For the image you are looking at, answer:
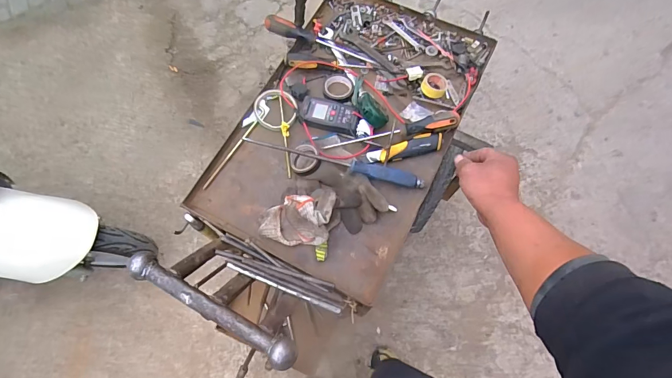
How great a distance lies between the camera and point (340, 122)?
692mm

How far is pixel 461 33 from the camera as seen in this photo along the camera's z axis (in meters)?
0.814

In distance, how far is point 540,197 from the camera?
1.462m

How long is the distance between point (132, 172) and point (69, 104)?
467mm

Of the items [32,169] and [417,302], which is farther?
[32,169]

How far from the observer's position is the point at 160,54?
172.5 centimetres

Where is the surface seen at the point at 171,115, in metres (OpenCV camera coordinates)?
(-0.717, -0.322, 1.603)

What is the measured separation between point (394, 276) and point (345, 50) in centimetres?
85.8

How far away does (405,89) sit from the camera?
2.438ft

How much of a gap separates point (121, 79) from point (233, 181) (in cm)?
131.6

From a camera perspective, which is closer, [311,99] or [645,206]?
[311,99]

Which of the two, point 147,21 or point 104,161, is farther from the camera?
point 147,21

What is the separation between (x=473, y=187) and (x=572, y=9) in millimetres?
1904

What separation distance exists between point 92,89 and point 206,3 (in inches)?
27.20

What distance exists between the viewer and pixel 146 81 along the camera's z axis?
1.647 m

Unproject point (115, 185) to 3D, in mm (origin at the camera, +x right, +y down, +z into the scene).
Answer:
(-872, -12, 1452)

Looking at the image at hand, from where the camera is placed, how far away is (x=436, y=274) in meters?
1.334

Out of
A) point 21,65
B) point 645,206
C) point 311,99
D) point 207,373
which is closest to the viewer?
point 311,99

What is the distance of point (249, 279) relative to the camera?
0.556 metres

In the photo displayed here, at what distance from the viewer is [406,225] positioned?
0.635m

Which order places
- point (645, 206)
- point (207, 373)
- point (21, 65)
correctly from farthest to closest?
point (21, 65)
point (645, 206)
point (207, 373)

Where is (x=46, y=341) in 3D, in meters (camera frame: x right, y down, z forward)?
(-0.982, 0.518, 1.244)

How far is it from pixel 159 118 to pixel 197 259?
1.240m
